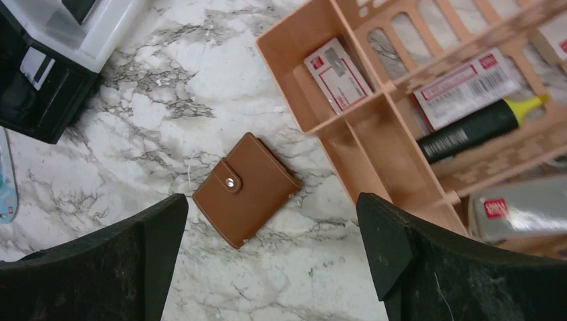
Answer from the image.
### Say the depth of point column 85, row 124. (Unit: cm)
40.0 cm

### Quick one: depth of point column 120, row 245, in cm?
8.7 cm

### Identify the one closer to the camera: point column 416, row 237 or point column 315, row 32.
Point column 416, row 237

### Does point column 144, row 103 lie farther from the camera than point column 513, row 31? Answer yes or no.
Yes

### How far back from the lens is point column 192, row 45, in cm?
33.8 cm

